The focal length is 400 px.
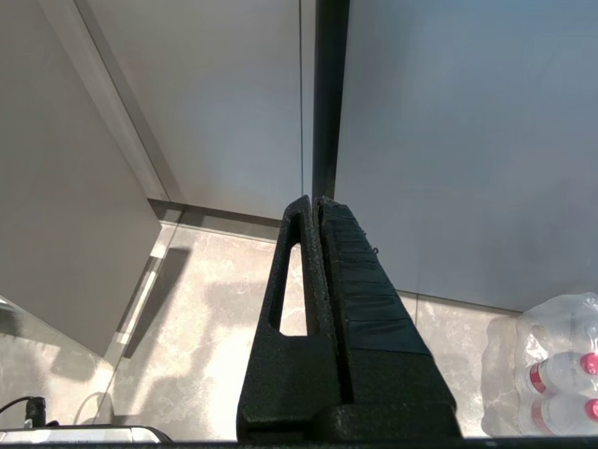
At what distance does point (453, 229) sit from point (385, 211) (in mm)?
109

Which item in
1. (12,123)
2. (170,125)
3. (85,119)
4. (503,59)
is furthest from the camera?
(170,125)

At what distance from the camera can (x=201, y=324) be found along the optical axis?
86.7 cm

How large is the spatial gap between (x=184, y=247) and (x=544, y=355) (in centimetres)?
77.0

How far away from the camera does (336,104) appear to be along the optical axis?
1.570 feet

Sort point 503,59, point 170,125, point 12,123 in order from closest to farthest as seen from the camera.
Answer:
point 503,59 < point 12,123 < point 170,125

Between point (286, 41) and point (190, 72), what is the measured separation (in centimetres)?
15.9

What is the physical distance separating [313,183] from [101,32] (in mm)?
404

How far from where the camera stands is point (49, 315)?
1.847 ft

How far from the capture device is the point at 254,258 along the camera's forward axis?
931 millimetres

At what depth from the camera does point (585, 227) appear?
56.2 centimetres

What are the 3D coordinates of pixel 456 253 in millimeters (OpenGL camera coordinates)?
(268, -49, -698)

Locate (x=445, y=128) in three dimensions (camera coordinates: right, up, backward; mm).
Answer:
(168, 111, -470)

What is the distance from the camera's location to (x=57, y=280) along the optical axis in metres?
0.568

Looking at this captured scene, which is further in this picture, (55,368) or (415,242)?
(55,368)

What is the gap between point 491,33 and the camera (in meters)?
0.365

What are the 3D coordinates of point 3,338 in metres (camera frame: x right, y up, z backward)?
(-0.653, -0.251, -0.851)

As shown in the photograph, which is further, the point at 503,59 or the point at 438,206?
the point at 438,206

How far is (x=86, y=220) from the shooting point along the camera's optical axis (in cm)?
61.0

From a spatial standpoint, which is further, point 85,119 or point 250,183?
point 250,183

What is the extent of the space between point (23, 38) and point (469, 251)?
695mm

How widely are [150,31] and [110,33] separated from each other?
2.56 inches

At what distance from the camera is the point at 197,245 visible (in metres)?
0.946
